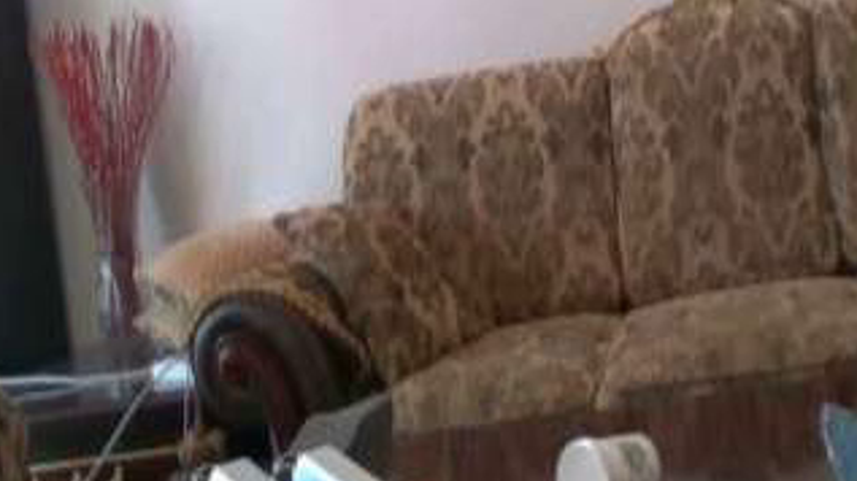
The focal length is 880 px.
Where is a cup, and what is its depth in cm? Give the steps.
Position in the image: (606, 476)
Opposite edges: (555, 478), (660, 478)
Apparent span = 660 - 555 = 105 px
Real span ~ 11.1 cm
Depth = focal length * real span / apparent span = 880 * 11.1 / 105 = 93.0 cm
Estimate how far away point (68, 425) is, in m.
2.01
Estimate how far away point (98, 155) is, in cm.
268.2
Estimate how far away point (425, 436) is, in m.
1.32
